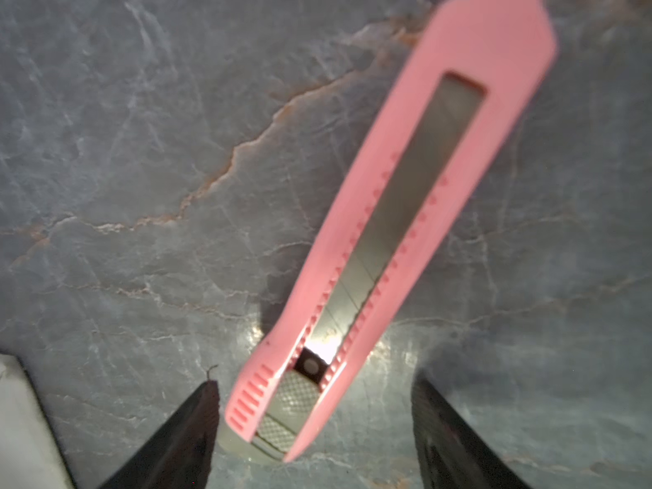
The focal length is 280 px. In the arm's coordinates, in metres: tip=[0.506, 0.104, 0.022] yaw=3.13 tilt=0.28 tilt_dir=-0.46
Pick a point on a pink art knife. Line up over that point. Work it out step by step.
Pink art knife: pixel (385, 224)
Where the gripper would land: (313, 401)
Error right in the picture ≈ 0.018 m
Error up in the picture ≈ 0.061 m
Picture right, in the arm's axes = (cos(yaw), sin(yaw)) = (cos(3.13), sin(3.13)) = (-1.000, 0.012)
Picture up, in the arm's axes = (-sin(yaw), cos(yaw)) = (-0.012, -1.000)
Move = error right × picture right + error up × picture up = 0.018 × (-1.000, 0.012) + 0.061 × (-0.012, -1.000) = (-0.019, -0.061) m
New position = tip + move = (0.506, 0.104) + (-0.019, -0.061) = (0.487, 0.043) m
Distance to move = √((-0.019)² + (-0.061)²) = 0.064 m
Lined up before moving (within 0.02 m)? 0.064 ≥ 0.02, so no
